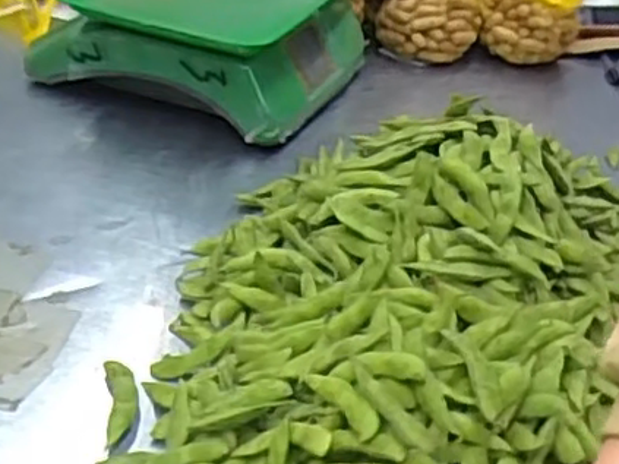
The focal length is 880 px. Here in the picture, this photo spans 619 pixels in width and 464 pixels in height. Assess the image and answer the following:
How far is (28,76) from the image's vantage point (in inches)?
34.06

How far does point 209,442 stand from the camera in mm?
484

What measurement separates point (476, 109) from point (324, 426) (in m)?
0.33

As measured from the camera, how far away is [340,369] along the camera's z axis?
1.569ft

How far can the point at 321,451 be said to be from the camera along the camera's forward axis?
0.44m

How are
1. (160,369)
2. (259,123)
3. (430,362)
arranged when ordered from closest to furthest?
(430,362)
(160,369)
(259,123)

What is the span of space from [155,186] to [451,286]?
12.07 inches

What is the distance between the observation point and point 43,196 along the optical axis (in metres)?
0.72

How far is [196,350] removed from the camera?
0.58 meters

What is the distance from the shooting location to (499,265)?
56.9 cm

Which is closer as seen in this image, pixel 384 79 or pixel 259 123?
pixel 259 123

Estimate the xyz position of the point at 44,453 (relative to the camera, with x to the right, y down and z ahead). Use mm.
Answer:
(-151, 126, 508)

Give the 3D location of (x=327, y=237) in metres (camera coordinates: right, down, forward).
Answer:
(0.012, 0.004, 0.620)

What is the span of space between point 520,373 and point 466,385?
0.04 meters

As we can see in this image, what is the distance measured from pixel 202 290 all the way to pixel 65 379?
4.59 inches

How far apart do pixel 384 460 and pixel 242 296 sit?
20.2cm

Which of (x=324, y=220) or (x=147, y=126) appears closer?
(x=324, y=220)

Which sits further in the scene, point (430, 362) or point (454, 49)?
point (454, 49)

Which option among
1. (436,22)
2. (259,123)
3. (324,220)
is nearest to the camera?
(324,220)

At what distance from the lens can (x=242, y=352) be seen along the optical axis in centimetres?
55.5

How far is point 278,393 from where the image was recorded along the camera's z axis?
49.2 centimetres

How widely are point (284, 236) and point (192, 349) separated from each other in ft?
0.36

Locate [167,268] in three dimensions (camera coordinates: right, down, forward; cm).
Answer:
(-10.6, 2.7, 66.1)
